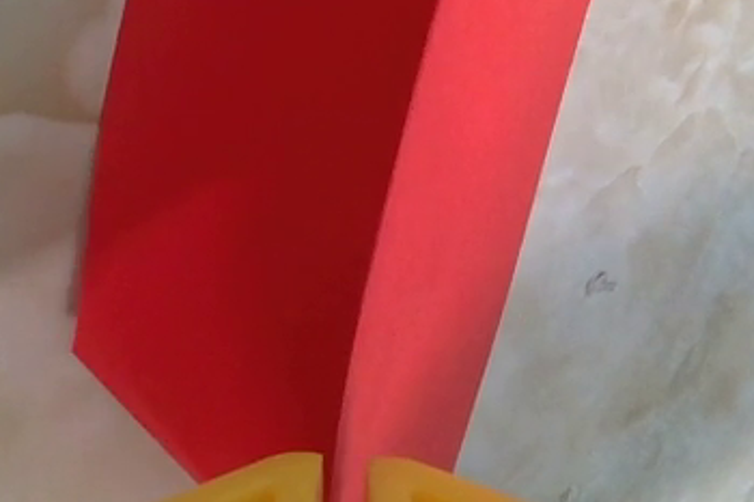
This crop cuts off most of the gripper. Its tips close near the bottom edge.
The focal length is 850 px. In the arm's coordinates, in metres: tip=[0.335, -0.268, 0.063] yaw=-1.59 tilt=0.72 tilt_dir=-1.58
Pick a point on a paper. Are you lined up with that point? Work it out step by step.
Paper: at (289, 50)
Where the gripper would land if lowered vertically: (191, 360)
Error right in the picture ≈ 0.017 m
Error up in the picture ≈ 0.040 m
Picture right, in the arm's axes = (cos(yaw), sin(yaw)) = (cos(-1.59), sin(-1.59)) = (-0.019, -1.000)
Picture up, in the arm's axes = (-sin(yaw), cos(yaw)) = (1.000, -0.019)
Move = error right · picture right + error up · picture up = 0.017 · (-0.019, -1.000) + 0.040 · (1.000, -0.019) = (0.040, -0.018) m
Target = tip + move = (0.335, -0.268) + (0.040, -0.018) = (0.375, -0.286) m
Distance to move = √(0.040² + (-0.018)²) = 0.044 m
Lined up (within 0.02 m)? 0.044 ≥ 0.02, so no
